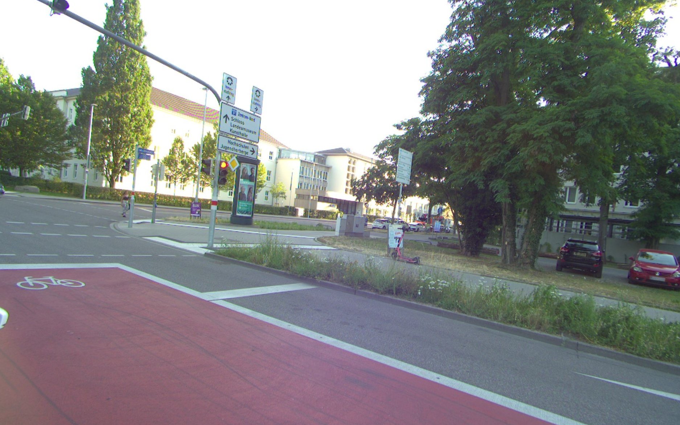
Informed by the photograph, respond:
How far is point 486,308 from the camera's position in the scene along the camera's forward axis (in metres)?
6.91

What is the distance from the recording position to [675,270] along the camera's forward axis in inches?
576

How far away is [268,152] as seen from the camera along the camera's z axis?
74.8m

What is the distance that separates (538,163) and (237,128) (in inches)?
431

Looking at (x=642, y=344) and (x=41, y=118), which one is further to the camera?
(x=41, y=118)

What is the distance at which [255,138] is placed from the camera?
537 inches

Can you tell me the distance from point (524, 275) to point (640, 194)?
1763 centimetres

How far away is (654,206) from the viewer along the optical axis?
1033 inches

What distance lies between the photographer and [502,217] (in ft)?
65.4

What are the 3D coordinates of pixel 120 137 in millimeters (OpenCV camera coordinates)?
(-23904, -7839, 39582)

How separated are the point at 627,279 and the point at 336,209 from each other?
175 feet

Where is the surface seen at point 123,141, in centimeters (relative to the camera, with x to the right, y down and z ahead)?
(-2259, -715, 3786)

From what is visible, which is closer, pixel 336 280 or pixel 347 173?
pixel 336 280

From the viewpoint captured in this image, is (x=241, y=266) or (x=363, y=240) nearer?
(x=241, y=266)

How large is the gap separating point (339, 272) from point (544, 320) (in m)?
4.40

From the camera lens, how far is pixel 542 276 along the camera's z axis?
13.6m

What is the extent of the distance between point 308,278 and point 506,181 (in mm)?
9260

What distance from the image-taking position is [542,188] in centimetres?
1393

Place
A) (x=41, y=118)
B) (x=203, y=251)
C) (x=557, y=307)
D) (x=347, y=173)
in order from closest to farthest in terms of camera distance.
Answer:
(x=557, y=307) → (x=203, y=251) → (x=41, y=118) → (x=347, y=173)

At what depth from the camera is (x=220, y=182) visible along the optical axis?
162ft

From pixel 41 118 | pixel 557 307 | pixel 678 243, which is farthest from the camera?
pixel 41 118

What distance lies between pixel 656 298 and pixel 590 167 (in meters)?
4.58

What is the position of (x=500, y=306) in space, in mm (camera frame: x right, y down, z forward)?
(3104, 1753, 6849)
